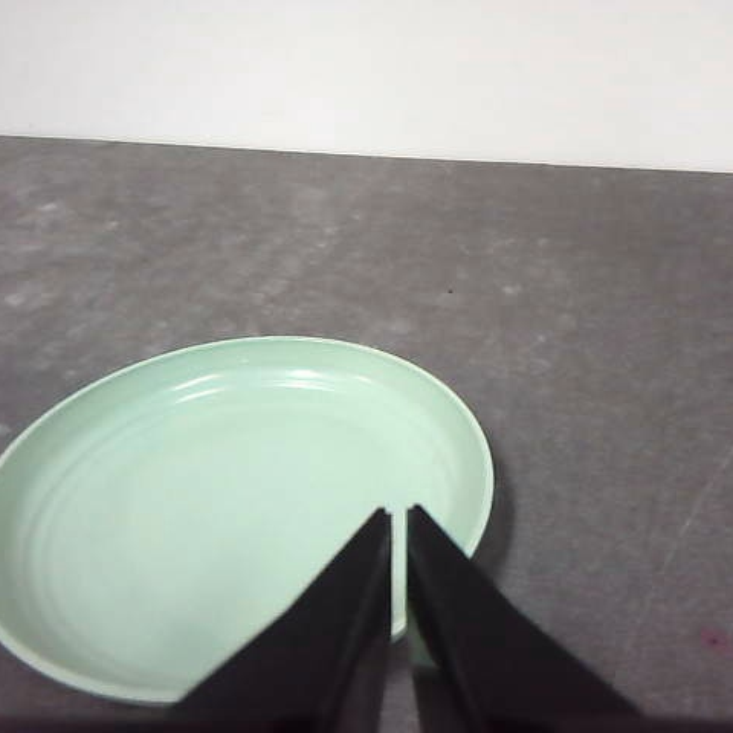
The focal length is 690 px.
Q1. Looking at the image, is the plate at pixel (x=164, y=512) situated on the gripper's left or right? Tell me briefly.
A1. Left, no doubt.

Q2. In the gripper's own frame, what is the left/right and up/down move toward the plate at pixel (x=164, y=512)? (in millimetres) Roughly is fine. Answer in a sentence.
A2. You'd move 97 mm left and 89 mm down.

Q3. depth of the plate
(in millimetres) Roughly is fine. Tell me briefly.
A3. About 288 mm.

